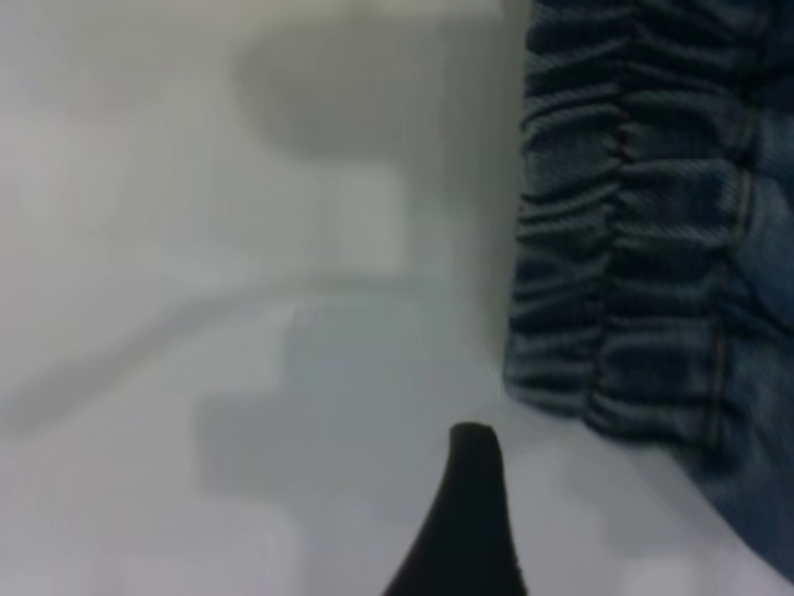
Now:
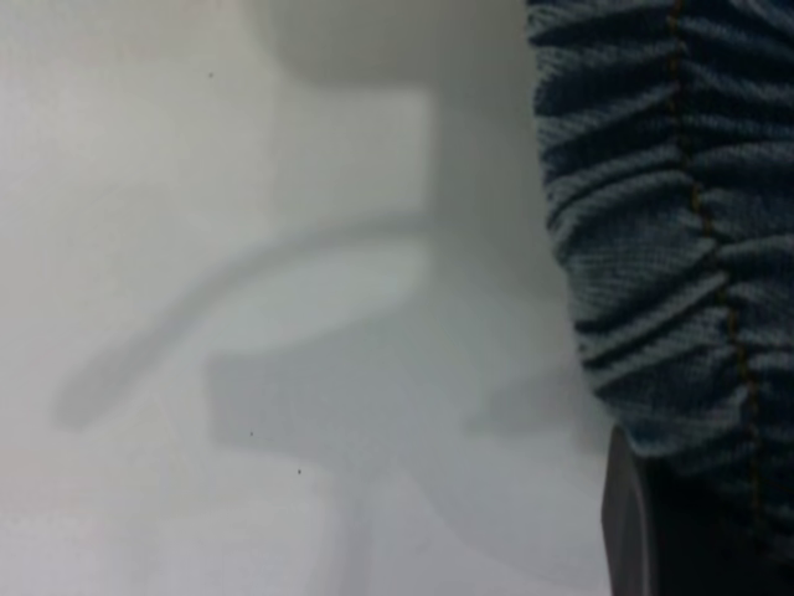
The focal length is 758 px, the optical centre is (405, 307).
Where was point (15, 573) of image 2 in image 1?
[16, 482]
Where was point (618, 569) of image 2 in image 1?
on the gripper
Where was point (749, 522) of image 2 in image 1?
on the gripper
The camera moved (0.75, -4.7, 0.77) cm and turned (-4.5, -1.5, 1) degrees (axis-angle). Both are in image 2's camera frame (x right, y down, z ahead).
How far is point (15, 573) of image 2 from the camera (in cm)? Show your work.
In image 1: (16, 482)
Lens distortion: small
Corrected for the turn = (16, 482) rotated by (4.5, 1.5, -1) degrees = (49, 425)
Shift in y = 425 - 573 = -148 px
Pixels from centre = 425 - 307 = 118 px
Depth = (focal length × move down - pixels from centre × move ahead) / shift = (758 × (-4.7) - 118 × 0.77) / (-148) = (-3562.6 - 90.86) / (-148) = -3653.46 / (-148) = 24.7 cm
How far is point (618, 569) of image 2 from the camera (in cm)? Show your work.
In image 1: it moves with the camera, so can't triangulate
Depth by eye ≈ 12.1 cm
